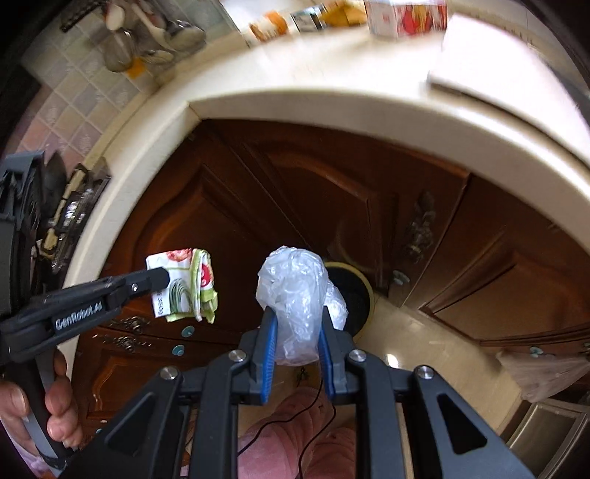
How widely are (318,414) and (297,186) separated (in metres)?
0.647

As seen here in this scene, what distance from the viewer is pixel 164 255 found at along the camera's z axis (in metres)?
0.169

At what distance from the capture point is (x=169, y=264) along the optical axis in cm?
17.1

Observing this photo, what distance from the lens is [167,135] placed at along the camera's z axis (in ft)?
0.800

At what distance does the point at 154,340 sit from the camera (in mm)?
397

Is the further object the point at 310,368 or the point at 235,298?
the point at 310,368

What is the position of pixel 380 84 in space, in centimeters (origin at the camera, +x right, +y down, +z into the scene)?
(5.6, -11.2, 11.2)

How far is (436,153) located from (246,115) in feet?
0.608

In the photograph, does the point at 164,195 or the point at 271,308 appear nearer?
the point at 271,308

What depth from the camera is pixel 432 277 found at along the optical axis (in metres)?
0.319

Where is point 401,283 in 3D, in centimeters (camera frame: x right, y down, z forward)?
(22.4, 6.5, 44.0)

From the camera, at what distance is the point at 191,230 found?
14.90 inches

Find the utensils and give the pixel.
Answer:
[118,51]

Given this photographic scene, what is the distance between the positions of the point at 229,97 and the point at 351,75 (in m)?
0.130

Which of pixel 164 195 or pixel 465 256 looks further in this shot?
pixel 164 195

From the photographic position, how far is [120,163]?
271 mm

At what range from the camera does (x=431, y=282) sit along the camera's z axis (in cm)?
34.6

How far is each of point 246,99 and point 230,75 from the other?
0.335 ft
